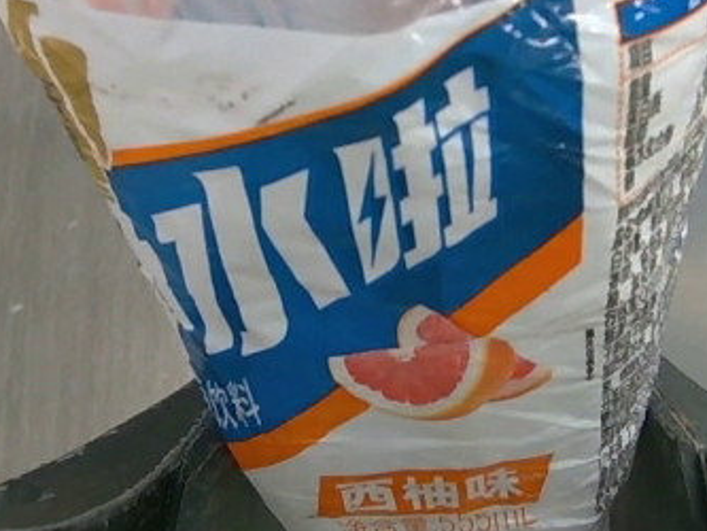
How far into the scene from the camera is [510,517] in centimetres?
10.2

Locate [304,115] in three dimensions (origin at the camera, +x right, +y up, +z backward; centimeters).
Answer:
(-0.3, 1.1, -6.2)

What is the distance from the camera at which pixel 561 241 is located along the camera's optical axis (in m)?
0.068

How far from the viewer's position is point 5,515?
0.071 m

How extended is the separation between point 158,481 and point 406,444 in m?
0.025

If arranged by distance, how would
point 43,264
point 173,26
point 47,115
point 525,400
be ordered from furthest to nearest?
point 47,115 → point 43,264 → point 525,400 → point 173,26

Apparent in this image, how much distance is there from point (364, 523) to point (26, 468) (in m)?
0.340

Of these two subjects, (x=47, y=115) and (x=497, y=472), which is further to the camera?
(x=47, y=115)

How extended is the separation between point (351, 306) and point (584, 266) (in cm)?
2.1

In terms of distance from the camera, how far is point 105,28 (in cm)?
6.3

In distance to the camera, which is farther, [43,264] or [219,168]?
[43,264]

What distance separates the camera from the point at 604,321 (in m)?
0.076

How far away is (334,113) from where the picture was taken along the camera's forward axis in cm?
6.2

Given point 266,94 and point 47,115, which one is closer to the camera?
point 266,94

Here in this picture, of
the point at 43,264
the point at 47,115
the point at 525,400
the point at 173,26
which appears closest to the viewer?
the point at 173,26

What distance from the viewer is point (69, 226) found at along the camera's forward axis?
1.471ft

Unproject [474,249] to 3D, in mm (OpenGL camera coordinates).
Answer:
(10, 1, -69)

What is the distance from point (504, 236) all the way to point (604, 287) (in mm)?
12

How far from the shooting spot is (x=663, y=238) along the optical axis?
0.073m

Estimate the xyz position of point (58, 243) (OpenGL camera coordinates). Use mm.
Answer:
(-147, 12, -444)

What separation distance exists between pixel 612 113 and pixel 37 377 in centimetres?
40.1

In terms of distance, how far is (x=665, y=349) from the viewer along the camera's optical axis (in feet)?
1.600
